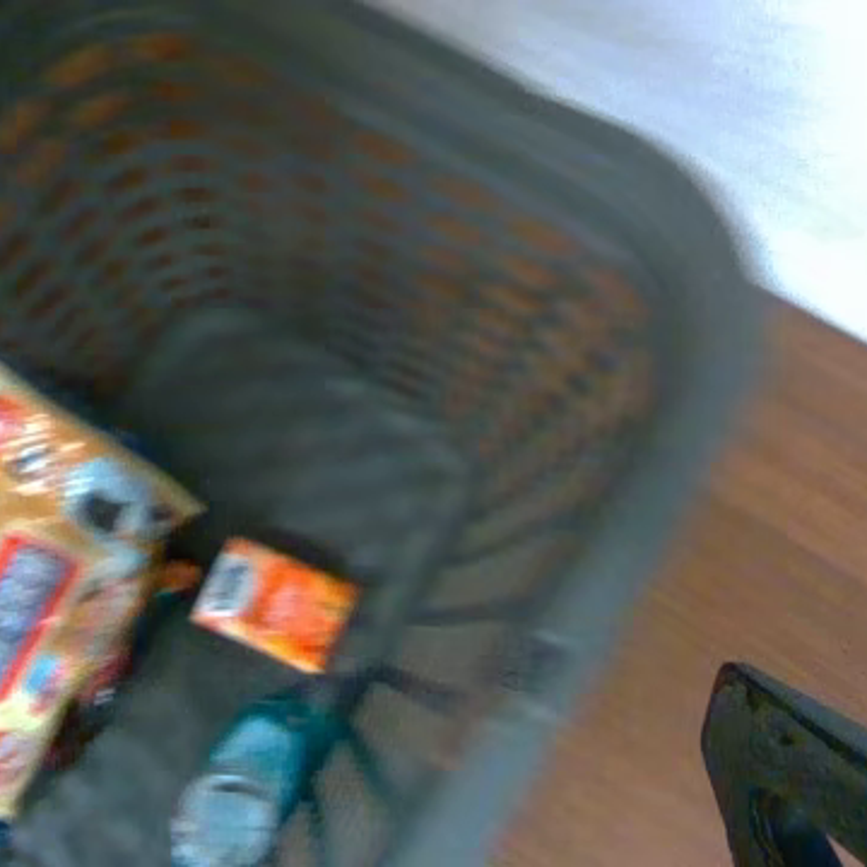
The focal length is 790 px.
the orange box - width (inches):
1.9
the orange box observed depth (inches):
16.9
